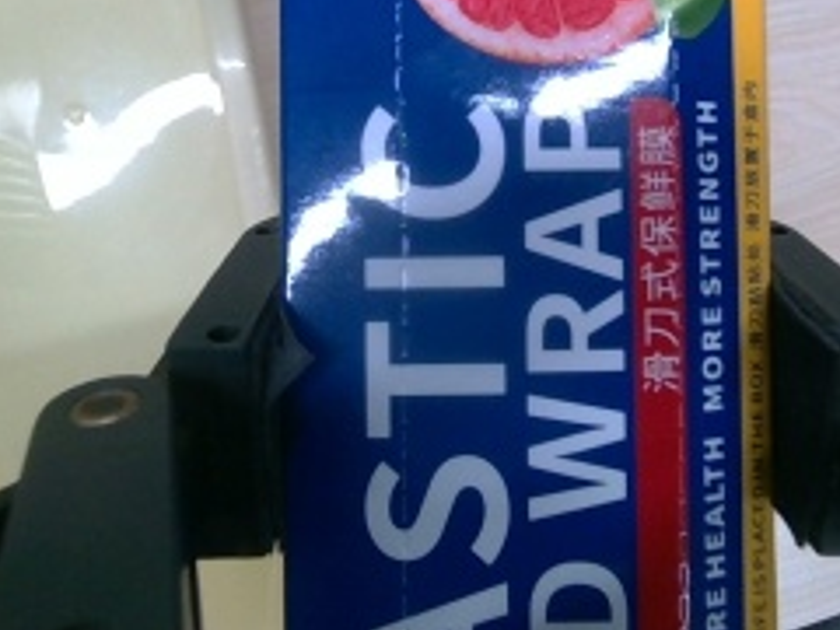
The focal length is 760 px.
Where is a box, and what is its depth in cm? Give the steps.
Location: (526, 1)
Endpoints: (287, 218), (763, 212)
Apparent size = √((763 − 287)² + (218 − 212)²) = 476 px
True size ≈ 5.2 cm
Distance = focal length × true size ÷ apparent size = 760 × 5.2 ÷ 476 = 8.3 cm
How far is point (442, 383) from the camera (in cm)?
8.1
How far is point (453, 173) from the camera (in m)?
0.08
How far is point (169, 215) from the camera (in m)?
0.33
